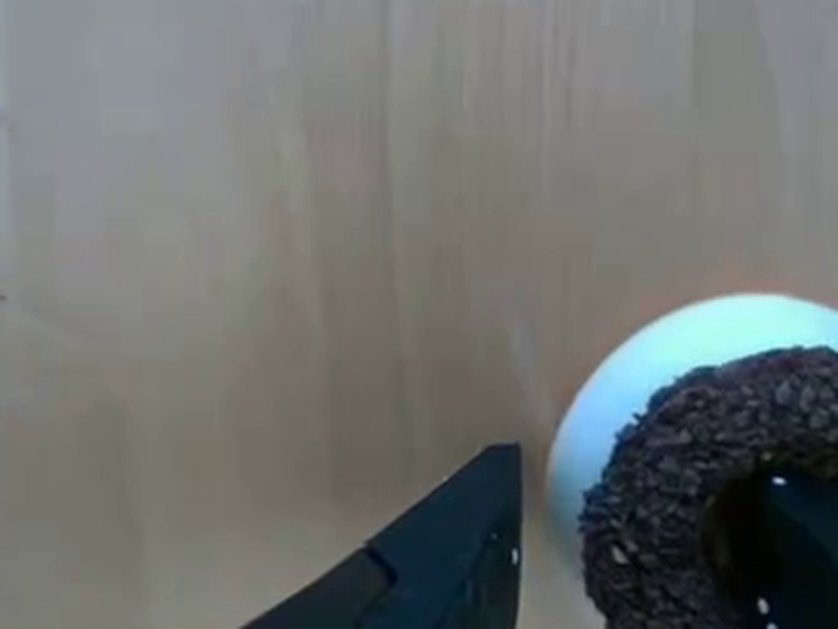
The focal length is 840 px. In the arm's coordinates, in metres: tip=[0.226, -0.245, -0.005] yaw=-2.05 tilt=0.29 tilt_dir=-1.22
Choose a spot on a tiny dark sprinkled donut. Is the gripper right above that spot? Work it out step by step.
Tiny dark sprinkled donut: pixel (655, 508)
Spot straight below the gripper: (599, 480)
Offset right in the picture ≈ 0.001 m
Offset up in the picture ≈ 0.003 m
Picture right, in the arm's axes = (cos(yaw), sin(yaw)) = (cos(-2.05), sin(-2.05)) = (-0.461, -0.887)
Picture up, in the arm's axes = (-sin(yaw), cos(yaw)) = (0.887, -0.461)
Move = offset right × picture right + offset up × picture up = 0.001 × (-0.461, -0.887) + 0.003 × (0.887, -0.461) = (0.002, -0.002) m
Target = tip + move = (0.226, -0.245) + (0.002, -0.002) = (0.228, -0.247) m
Length of the move = √(0.002² + (-0.002)²) = 0.003 m
Lined up (within 0.02 m)? 0.003 < 0.02, so yes
